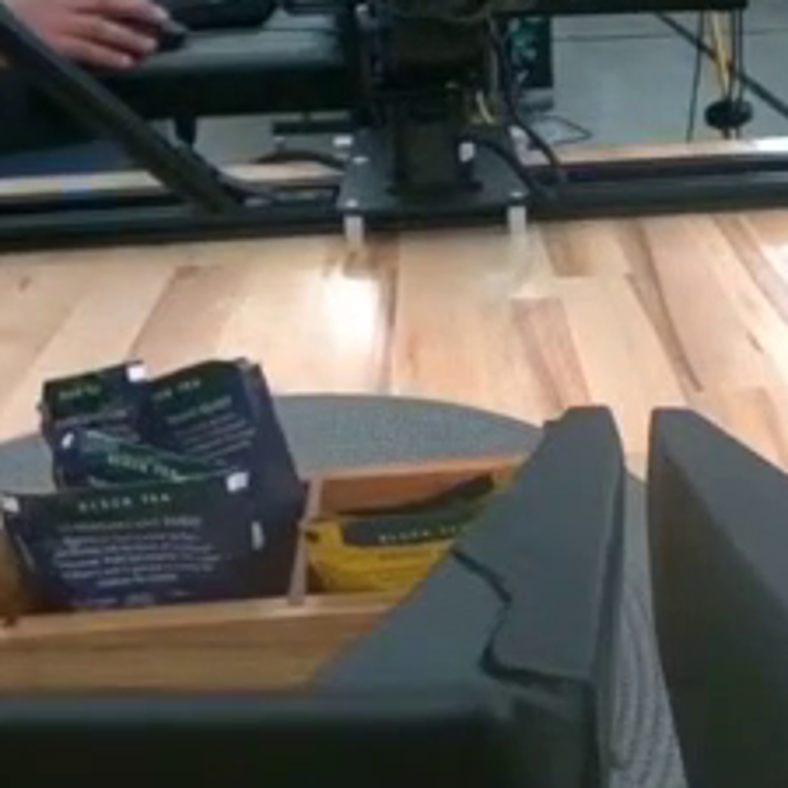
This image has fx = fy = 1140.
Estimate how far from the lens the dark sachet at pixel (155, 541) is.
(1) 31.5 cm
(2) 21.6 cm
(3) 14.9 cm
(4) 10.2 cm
1

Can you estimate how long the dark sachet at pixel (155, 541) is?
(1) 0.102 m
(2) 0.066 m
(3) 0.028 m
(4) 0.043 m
2

